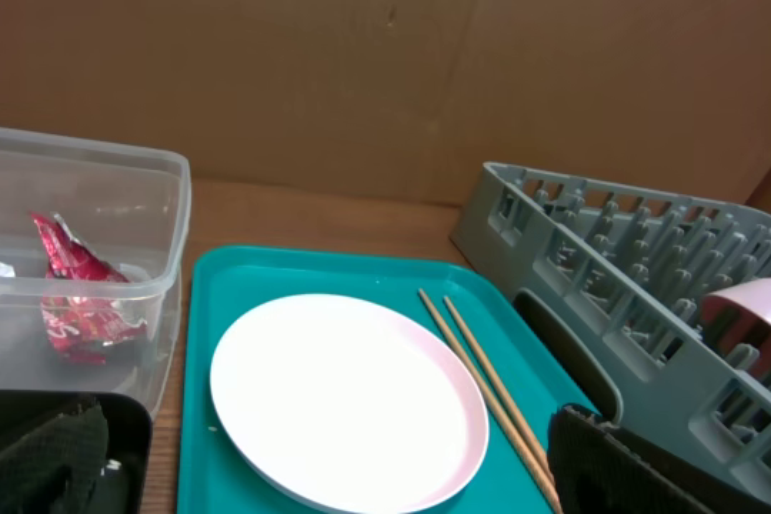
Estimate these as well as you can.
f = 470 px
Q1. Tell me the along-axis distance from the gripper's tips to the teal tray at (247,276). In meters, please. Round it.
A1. 0.30 m.

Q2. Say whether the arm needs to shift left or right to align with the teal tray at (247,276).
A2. Left.

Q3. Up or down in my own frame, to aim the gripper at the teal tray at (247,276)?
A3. Down.

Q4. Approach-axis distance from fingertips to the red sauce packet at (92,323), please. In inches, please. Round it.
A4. 5 in.

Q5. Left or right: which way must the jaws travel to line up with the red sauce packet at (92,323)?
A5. Left.

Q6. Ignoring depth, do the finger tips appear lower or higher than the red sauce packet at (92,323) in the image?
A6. Lower.

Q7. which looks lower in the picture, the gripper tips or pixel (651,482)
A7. Pixel (651,482).

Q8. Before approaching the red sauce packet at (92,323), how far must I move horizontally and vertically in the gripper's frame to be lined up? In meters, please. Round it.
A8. Left 0.11 m and down 0.05 m.

